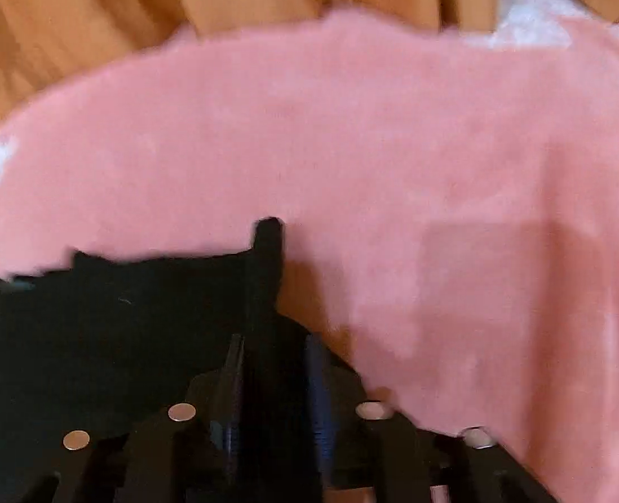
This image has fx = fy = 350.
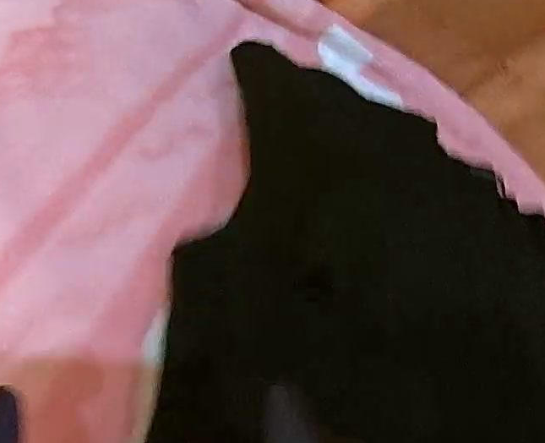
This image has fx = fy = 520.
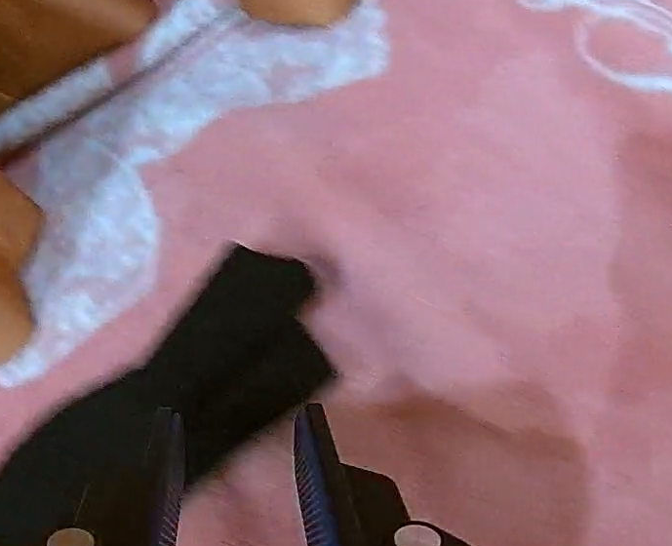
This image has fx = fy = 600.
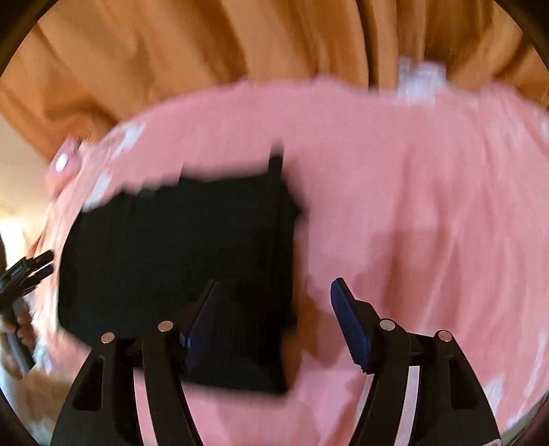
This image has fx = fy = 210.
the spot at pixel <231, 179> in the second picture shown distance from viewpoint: 267 mm.
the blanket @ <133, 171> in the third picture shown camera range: 246 mm.
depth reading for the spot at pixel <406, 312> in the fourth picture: 147 mm.
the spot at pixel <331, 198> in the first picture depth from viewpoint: 181 mm.
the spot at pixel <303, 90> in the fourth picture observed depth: 303 mm.
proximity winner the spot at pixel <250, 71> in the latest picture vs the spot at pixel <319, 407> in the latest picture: The spot at pixel <319, 407> in the latest picture.
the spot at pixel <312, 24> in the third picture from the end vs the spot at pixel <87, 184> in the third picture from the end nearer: The spot at pixel <87, 184> in the third picture from the end.
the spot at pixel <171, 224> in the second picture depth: 227 mm.
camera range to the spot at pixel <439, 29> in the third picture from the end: 366 mm.
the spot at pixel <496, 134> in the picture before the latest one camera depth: 169 mm.
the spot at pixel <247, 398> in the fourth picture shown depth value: 149 mm.
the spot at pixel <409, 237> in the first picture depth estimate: 164 mm.
